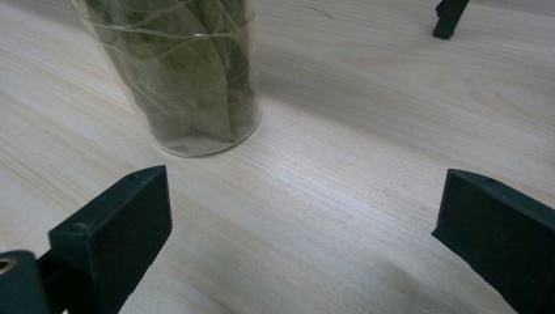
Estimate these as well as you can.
**Question:** What's the camera's distance to point <168, 46>, in inches?
**Answer:** approx. 3.9 inches

**Question:** How far does the camera sit from point <41, 187>, in inches?
**Answer:** approx. 5.3 inches

**Question:** From where the camera sits, does point <524, 229> lie nearer than point <464, 270>? Yes or no?
**Answer:** yes

**Question:** How far would I have to move to get from point <524, 229> to point <168, 46> in a straight line, in inches?
**Answer:** approx. 4.4 inches

